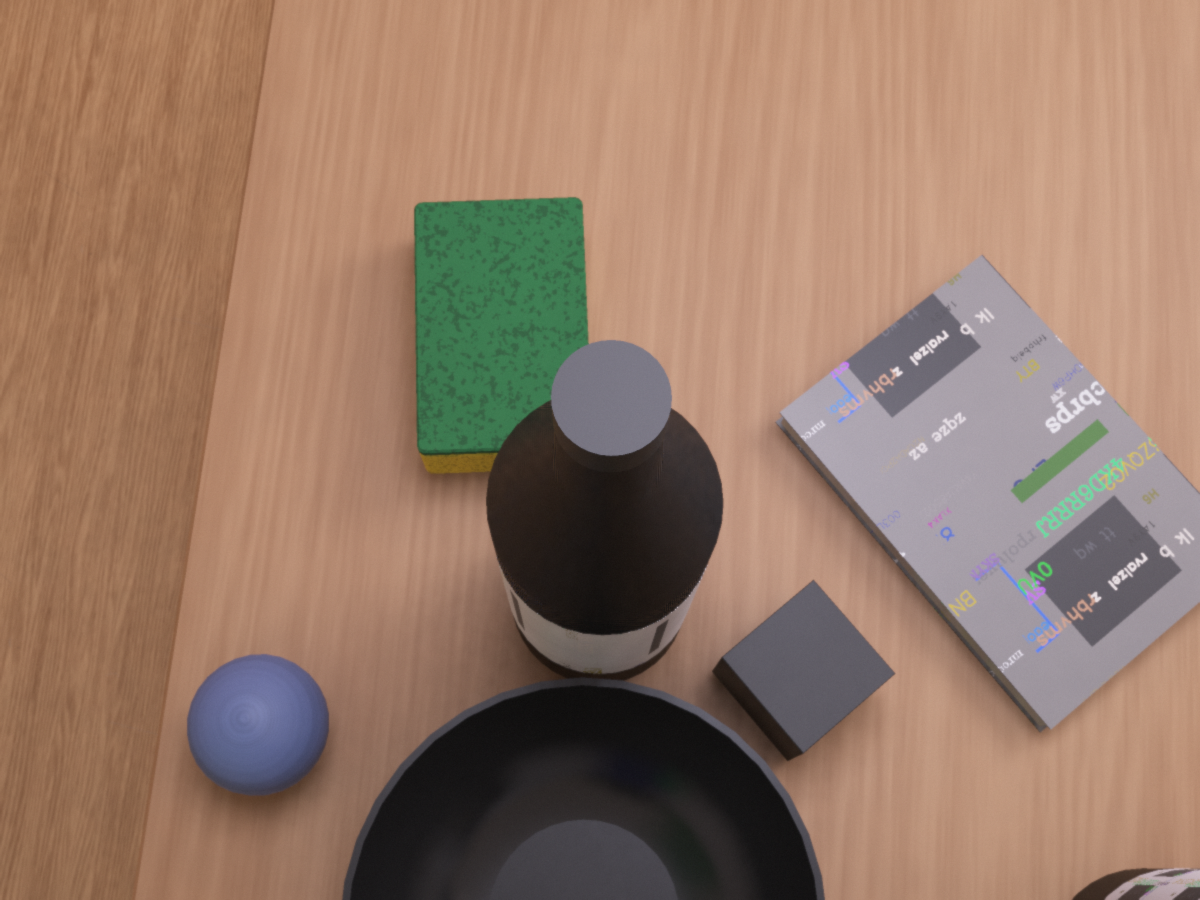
Depth to the ball located at (257, 725), please. Roughly is fine. Don't use digits.
Sixty-one centimetres.
Estimate the camera's range to the block located at (802, 671). Roughly is fine. Don't use digits.
Sixty-two centimetres.
Work out how far pixel (629, 140) is from the camera's viewpoint. Roughly is fine. Don't use digits.
Seventy-three centimetres.
camera to the sponge located at (492, 319) distance pls
Roughly is fine. Don't use digits.
Sixty-seven centimetres.
